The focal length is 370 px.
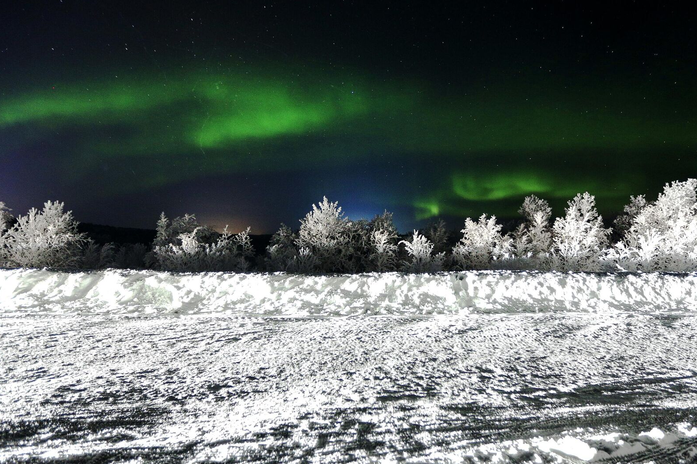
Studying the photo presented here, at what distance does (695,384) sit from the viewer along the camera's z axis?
8.21 feet

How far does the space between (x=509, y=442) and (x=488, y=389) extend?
2.43 ft

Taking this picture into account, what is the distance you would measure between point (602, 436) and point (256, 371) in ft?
8.03

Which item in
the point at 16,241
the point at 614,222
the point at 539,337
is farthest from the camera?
the point at 614,222

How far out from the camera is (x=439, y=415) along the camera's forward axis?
7.22 ft

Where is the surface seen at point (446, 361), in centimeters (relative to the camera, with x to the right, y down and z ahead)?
(89, 117, 319)

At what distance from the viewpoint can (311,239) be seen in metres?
23.9

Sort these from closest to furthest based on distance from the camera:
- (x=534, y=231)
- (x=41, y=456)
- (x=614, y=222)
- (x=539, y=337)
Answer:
(x=41, y=456) → (x=539, y=337) → (x=534, y=231) → (x=614, y=222)

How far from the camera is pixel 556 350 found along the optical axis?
11.2ft

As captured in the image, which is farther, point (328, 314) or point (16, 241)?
point (16, 241)

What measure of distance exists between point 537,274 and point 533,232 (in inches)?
1112

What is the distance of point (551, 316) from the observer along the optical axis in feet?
15.6

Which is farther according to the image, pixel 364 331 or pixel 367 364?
pixel 364 331

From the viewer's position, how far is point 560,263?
17.1 meters

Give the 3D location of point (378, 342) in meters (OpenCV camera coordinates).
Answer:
(0.33, 1.18, 3.78)

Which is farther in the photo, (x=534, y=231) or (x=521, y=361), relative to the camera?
(x=534, y=231)

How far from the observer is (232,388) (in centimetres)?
271

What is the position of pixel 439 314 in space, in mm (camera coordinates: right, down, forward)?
(1287, 1167, 5003)

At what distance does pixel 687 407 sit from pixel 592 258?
16920 millimetres

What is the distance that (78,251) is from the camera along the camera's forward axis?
64.2ft

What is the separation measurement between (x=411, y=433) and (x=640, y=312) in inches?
186

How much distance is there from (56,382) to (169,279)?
3.26 meters

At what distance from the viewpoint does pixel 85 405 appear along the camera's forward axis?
2.49m
